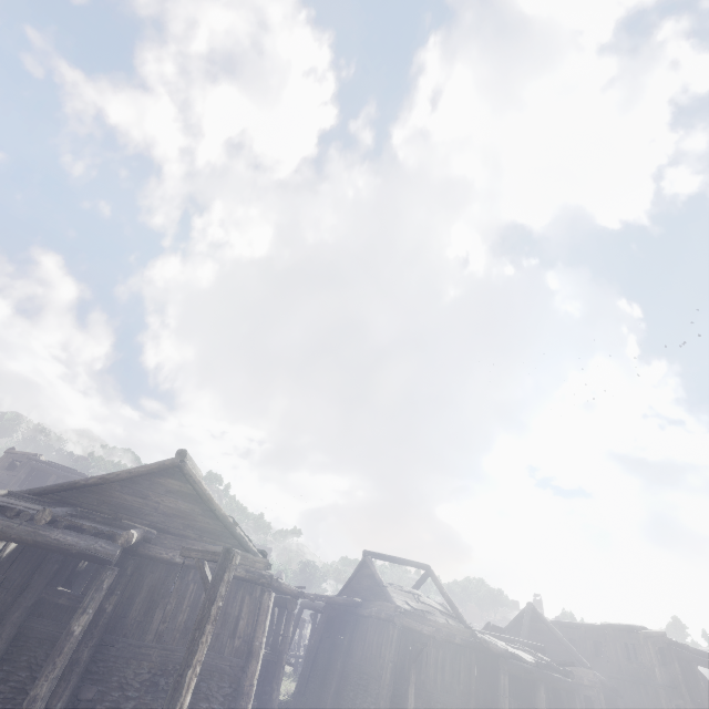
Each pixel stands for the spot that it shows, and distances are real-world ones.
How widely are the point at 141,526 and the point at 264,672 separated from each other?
1193cm

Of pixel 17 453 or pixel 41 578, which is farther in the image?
pixel 17 453

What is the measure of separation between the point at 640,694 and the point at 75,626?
108ft

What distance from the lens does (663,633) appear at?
24.8 meters

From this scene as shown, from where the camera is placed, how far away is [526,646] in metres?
21.0

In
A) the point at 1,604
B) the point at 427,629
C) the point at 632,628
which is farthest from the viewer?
the point at 632,628

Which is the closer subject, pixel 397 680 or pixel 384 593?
pixel 397 680

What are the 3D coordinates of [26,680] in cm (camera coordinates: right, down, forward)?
(-886, 880, 956)

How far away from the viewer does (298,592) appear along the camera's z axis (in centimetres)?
1719

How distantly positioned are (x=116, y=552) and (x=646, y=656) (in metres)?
32.8

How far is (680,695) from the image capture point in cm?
2286

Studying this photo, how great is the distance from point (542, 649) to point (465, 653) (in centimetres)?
507

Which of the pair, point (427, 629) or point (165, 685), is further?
point (427, 629)

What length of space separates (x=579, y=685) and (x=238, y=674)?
22.0m

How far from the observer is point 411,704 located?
15438 millimetres

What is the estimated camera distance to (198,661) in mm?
6566

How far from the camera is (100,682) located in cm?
1003

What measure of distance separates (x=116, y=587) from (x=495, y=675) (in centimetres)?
2001

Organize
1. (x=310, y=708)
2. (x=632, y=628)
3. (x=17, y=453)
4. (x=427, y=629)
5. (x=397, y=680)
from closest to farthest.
1. (x=397, y=680)
2. (x=427, y=629)
3. (x=310, y=708)
4. (x=632, y=628)
5. (x=17, y=453)

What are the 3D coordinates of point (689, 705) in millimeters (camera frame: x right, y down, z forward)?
(21225, 22208, 22453)

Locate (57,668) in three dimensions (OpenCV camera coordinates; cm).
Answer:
(-708, 748, 844)

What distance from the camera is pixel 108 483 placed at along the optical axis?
12.7m

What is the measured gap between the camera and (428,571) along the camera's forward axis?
981 inches
